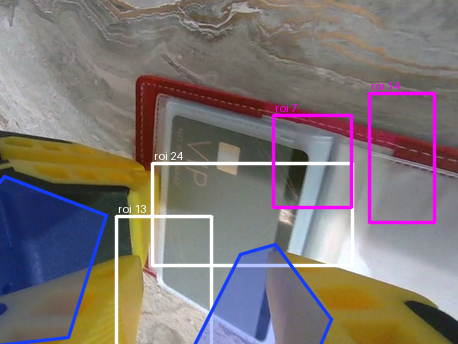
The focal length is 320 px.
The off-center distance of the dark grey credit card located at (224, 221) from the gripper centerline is 0.9 cm right.
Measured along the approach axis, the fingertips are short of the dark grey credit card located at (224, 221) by 3.3 cm.
